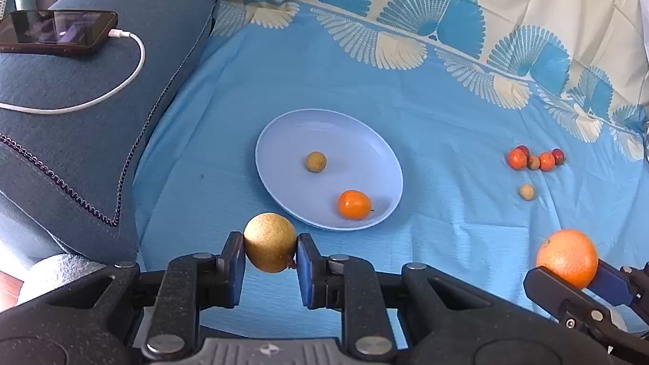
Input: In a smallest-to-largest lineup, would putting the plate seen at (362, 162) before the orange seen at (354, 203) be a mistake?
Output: yes
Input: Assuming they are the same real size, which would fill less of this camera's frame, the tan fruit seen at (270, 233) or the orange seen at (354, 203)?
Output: the orange
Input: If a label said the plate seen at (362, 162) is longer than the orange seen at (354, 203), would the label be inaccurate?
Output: no
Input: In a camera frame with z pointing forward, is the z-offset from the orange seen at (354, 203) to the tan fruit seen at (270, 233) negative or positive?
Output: negative
